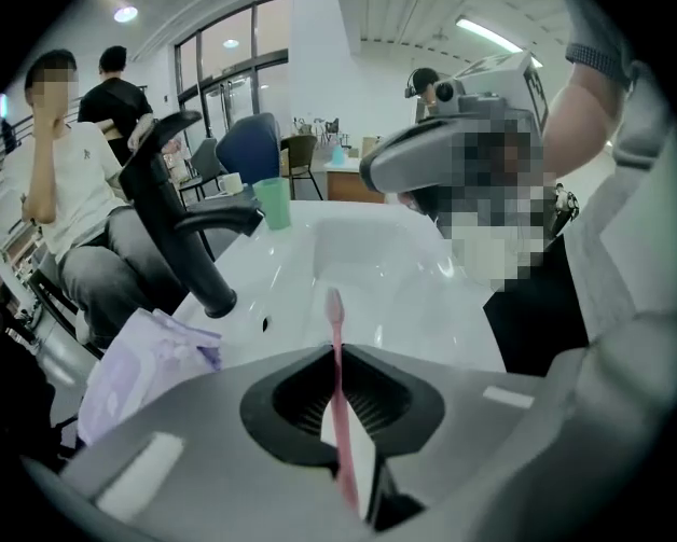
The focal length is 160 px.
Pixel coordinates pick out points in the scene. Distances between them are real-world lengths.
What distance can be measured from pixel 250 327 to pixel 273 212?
22.8cm

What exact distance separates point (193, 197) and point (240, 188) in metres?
2.42

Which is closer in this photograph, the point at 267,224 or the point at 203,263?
the point at 203,263

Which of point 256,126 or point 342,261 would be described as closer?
point 342,261

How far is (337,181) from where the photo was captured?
3.164 feet

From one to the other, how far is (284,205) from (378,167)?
0.27 metres

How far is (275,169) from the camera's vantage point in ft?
2.58

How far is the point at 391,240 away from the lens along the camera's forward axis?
0.36 meters

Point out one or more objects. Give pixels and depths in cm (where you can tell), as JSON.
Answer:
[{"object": "faucet", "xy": [173, 210]}, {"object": "white sink", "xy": [361, 263], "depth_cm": 39.1}, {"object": "cup", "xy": [273, 203], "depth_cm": 29.3}, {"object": "pink toothbrush", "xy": [339, 424]}]

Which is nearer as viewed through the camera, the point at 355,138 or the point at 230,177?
the point at 230,177

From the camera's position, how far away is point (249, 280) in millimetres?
222

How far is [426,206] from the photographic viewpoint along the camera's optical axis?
0.14 m

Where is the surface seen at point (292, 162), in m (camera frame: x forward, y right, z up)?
(1.134, -0.367, 0.875)

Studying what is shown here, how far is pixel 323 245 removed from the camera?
0.38 metres

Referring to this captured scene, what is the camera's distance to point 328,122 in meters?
2.11

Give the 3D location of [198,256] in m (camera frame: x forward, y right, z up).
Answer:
(0.144, -0.151, 0.015)

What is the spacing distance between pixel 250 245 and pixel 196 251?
0.465 feet

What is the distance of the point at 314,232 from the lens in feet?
1.14
